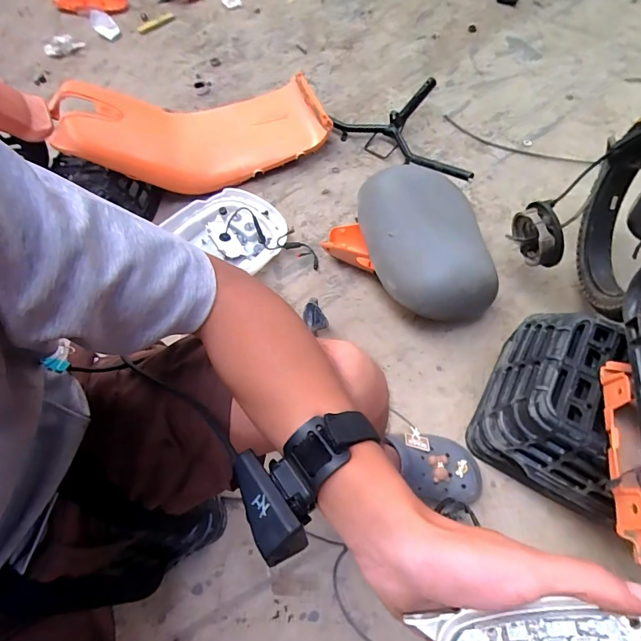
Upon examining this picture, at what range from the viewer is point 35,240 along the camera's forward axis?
22.3 cm

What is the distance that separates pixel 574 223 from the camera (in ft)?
3.054

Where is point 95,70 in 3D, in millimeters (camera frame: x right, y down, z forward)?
(-703, -780, 1257)

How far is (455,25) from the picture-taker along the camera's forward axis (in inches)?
51.39

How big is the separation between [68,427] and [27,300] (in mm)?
210

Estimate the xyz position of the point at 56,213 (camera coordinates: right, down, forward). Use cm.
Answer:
(-14.9, -6.0, 22.7)

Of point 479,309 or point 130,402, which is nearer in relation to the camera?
point 130,402

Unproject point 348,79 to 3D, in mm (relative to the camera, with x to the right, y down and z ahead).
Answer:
(79, -682, 1140)

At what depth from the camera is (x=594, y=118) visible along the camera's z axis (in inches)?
43.61

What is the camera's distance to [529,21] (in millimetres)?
1304

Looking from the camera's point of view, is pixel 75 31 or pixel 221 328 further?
pixel 75 31

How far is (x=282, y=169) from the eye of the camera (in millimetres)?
1039

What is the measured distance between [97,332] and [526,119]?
4.089 ft

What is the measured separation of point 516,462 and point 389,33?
125.9 centimetres

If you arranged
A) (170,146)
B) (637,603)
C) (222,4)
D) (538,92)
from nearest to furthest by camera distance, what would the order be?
(637,603) < (170,146) < (538,92) < (222,4)

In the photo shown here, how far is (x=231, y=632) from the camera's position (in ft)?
2.098

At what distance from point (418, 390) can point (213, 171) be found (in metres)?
0.740

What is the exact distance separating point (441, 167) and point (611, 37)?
2.803ft

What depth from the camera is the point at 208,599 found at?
2.159 feet

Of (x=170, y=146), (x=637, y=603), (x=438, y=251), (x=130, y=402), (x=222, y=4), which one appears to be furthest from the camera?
(x=222, y=4)

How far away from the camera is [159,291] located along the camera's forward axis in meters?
0.279

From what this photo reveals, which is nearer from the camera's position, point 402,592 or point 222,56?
point 402,592

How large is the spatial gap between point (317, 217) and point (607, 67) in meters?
0.987
